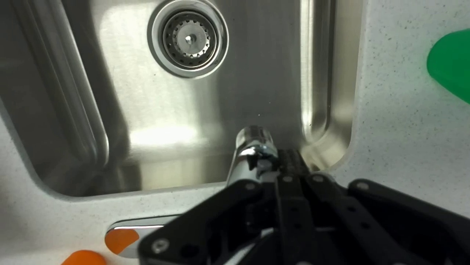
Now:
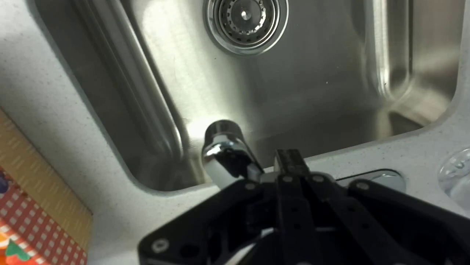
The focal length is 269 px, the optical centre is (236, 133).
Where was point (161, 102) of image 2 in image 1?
[94, 107]
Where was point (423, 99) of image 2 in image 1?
[333, 145]
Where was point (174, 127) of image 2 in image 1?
[104, 134]
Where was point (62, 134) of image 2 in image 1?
out of view
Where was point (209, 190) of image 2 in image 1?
[114, 201]
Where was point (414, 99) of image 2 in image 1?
[327, 144]
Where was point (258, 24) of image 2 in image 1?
[202, 50]
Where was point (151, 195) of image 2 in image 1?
[53, 198]
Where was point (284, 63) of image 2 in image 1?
[221, 90]
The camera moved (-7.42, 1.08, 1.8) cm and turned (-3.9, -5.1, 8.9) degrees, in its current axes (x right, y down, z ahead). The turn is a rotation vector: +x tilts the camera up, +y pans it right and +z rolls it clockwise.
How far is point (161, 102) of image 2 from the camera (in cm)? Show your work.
Same point in image 1: (94, 107)
Lens distortion: small
Corrected for the turn = (94, 107) rotated by (3.9, 5.1, -8.9) degrees = (119, 110)
Shift in x = 119 − 161 = -42 px
Pixels from centre = 119 − 236 = -117 px
Depth = (focal length × move right − pixels from centre × move ahead) ÷ shift = (269 × (-7.42) − (-117) × 1.8) ÷ (-42) = (-1995.98 − (-210.6)) ÷ (-42) = -1785.38 ÷ (-42) = 42.5 cm
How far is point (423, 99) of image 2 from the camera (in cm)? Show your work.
Same point in image 1: (333, 145)
Lens distortion: small
Corrected for the turn = (333, 145) rotated by (3.9, 5.1, -8.9) degrees = (360, 109)
Shift in x = 360 − 423 = -63 px
Pixels from centre = 360 − 236 = 124 px
Depth = (focal length × move right − pixels from centre × move ahead) ÷ shift = (269 × (-7.42) − 124 × 1.8) ÷ (-63) = (-1995.98 − 223.2) ÷ (-63) = -2219.18 ÷ (-63) = 35.2 cm
